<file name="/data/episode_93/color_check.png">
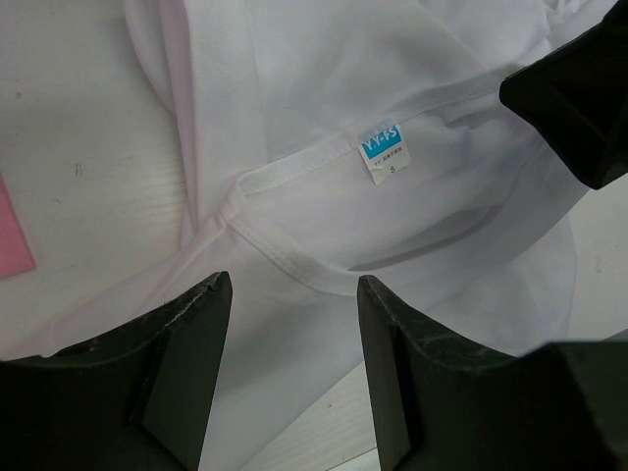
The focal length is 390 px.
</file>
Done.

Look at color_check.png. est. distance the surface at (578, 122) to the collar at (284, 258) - 5.6 in.
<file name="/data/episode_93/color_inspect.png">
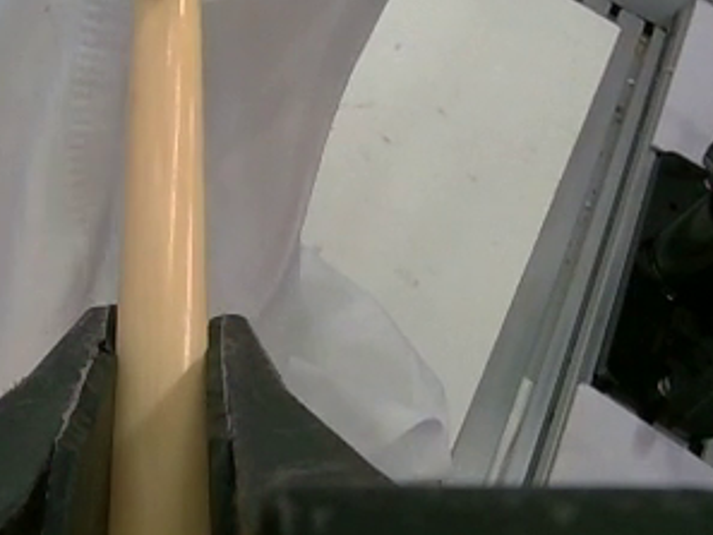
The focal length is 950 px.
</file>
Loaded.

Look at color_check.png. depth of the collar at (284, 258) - 6.9 in.
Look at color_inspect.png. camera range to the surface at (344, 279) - 19.8 in.
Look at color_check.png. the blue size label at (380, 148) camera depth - 8.3 in.
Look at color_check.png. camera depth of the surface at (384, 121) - 8.3 in.
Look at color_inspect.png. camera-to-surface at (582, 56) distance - 27.3 in.
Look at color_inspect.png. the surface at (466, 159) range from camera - 23.2 in.
